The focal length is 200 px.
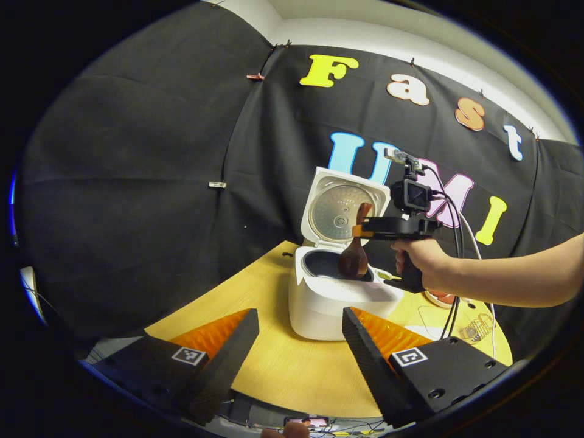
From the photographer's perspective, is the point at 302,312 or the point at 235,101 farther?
the point at 235,101

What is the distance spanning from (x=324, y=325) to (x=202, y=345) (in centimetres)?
33.9

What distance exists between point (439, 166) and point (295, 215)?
31.26 inches

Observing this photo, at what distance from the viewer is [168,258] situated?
0.748 metres

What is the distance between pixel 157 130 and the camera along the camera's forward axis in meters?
0.509

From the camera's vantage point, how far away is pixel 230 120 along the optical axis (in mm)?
827

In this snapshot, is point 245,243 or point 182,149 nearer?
point 182,149

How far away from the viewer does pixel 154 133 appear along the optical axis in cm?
50.5

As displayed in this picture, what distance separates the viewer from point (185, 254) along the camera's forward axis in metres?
0.852

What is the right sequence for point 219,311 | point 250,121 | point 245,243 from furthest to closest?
point 245,243, point 250,121, point 219,311

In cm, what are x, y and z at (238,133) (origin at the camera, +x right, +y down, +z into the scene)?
(-28.0, -50.1, 89.0)

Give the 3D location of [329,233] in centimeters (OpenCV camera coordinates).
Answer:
(11.7, 5.1, 59.9)

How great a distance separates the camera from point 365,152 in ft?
2.680

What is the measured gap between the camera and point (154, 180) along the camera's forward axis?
0.593 meters

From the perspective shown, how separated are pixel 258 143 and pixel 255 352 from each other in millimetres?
975

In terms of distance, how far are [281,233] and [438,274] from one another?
2.814ft

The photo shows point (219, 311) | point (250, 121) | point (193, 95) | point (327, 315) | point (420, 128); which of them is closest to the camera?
point (327, 315)

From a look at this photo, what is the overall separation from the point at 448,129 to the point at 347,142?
0.570 meters

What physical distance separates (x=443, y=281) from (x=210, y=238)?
1.031 meters

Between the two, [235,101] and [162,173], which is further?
[235,101]

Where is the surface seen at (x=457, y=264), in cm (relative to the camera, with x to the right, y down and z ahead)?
(22.9, 7.1, 18.9)

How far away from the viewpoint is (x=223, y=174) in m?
0.939

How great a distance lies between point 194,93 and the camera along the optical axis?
1.844 ft
